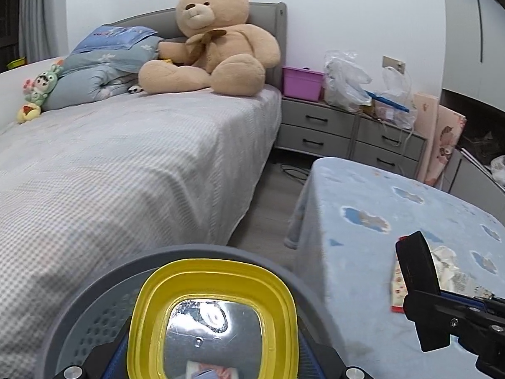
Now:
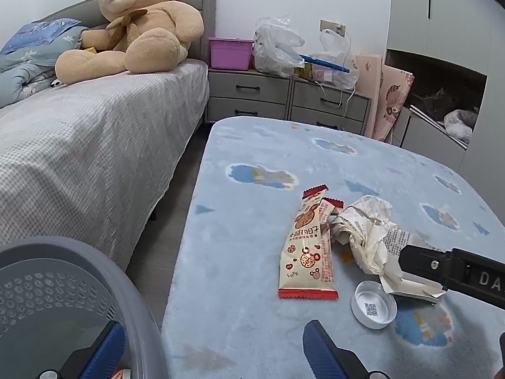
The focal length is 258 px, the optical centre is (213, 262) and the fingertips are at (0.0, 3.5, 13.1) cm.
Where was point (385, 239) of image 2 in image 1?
[453, 278]
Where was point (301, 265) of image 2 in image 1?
[405, 291]
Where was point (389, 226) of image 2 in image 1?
[455, 269]
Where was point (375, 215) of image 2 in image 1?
[445, 260]
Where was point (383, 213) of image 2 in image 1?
[450, 259]
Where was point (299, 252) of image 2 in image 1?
[403, 282]
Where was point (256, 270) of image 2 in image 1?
[377, 293]
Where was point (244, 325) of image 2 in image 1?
[376, 328]
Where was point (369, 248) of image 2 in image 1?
[442, 284]
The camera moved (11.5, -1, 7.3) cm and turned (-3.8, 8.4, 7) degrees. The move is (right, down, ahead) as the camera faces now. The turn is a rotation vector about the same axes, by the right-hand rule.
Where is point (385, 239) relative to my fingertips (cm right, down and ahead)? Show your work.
In image 1: (453, 278)
Lens distortion: too large to triangulate
Depth by eye ≈ 17.6 cm
Right of the camera ≈ 14.0 cm
Down from the camera ≈ -1.9 cm
From the fingertips = (right, down, depth) − fingertips = (14.0, -1.9, 17.6) − (0.0, 3.5, 13.1) = (14.0, -5.4, 4.5) cm
Would closing now pinch that exact spot? no
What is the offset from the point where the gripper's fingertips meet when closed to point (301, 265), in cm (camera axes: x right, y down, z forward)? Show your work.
In image 1: (405, 291)
Lens distortion: too large to triangulate
Depth by eye ≈ 18.9 cm
Right of the camera ≈ 6.7 cm
Down from the camera ≈ 0.2 cm
From the fingertips = (right, down, depth) − fingertips = (6.7, 0.2, 18.9) − (0.0, 3.5, 13.1) = (6.7, -3.3, 5.8) cm
Would closing now pinch that exact spot? no
